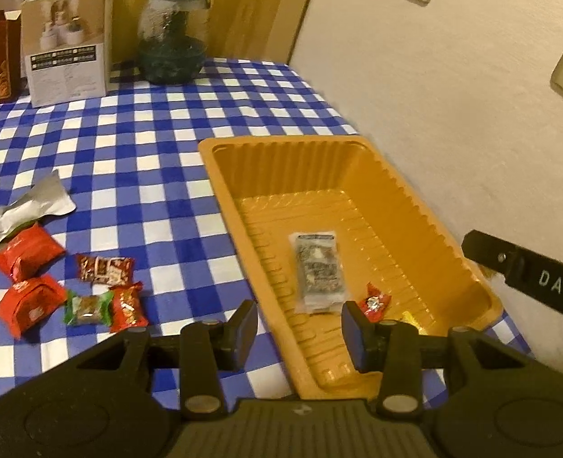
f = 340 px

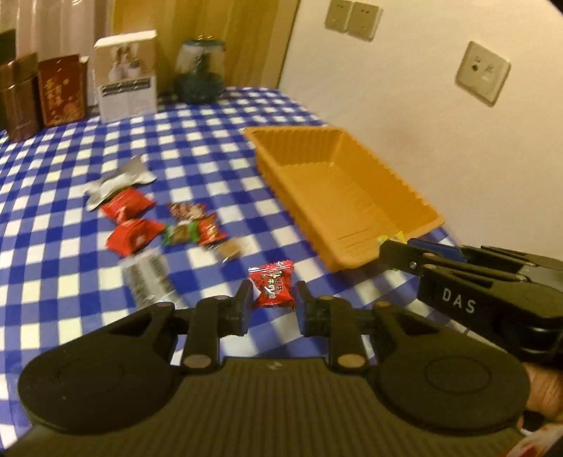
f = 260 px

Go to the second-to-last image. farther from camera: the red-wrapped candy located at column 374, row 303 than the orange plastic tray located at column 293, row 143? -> No.
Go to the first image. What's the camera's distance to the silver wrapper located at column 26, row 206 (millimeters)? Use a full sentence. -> The silver wrapper located at column 26, row 206 sits 267 mm from the camera.
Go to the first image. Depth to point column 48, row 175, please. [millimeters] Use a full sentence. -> The distance between the lens and point column 48, row 175 is 318 mm.
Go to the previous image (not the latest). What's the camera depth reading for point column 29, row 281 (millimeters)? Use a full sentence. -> The distance from the camera to point column 29, row 281 is 222 mm.
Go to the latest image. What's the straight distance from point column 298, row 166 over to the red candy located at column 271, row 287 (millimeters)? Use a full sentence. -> As the crow flies, point column 298, row 166 to the red candy located at column 271, row 287 is 339 mm.
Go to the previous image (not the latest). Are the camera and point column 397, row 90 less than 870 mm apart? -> Yes.
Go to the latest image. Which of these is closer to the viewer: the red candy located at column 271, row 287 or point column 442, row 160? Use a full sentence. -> Comparing how far the red candy located at column 271, row 287 and point column 442, row 160 are from the camera, the nearer is the red candy located at column 271, row 287.
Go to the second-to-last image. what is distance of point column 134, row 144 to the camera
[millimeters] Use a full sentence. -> Relative to the camera, point column 134, row 144 sits at a depth of 395 mm.
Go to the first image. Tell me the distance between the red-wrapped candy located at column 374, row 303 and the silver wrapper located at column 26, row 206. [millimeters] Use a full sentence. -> The straight-line distance between the red-wrapped candy located at column 374, row 303 and the silver wrapper located at column 26, row 206 is 354 mm.
